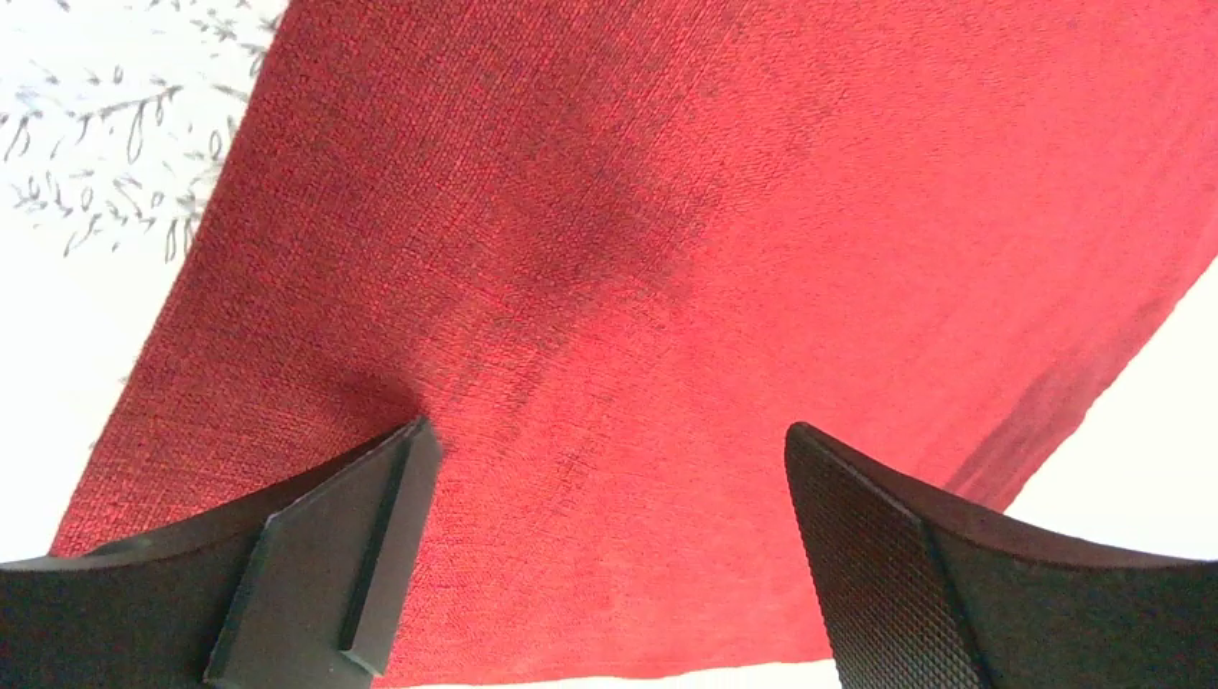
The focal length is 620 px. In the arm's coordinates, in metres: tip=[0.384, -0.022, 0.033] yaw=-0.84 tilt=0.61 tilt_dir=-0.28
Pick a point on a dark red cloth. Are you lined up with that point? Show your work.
Dark red cloth: pixel (611, 228)
Spot straight below the gripper: (563, 384)
Gap right in the picture ~ 0.013 m
Gap up in the picture ~ 0.041 m
Picture right, in the arm's axes = (cos(yaw), sin(yaw)) = (cos(-0.84), sin(-0.84)) = (0.667, -0.745)
Picture up, in the arm's axes = (-sin(yaw), cos(yaw)) = (0.745, 0.667)
Move = gap right * picture right + gap up * picture up = 0.013 * (0.667, -0.745) + 0.041 * (0.745, 0.667) = (0.039, 0.018) m
Goal = tip + move = (0.384, -0.022) + (0.039, 0.018) = (0.423, -0.004) m
Length of the move = sqrt(0.039**2 + 0.018**2) = 0.043 m
Lined up (within 0.02 m)? 0.043 >= 0.02, so no
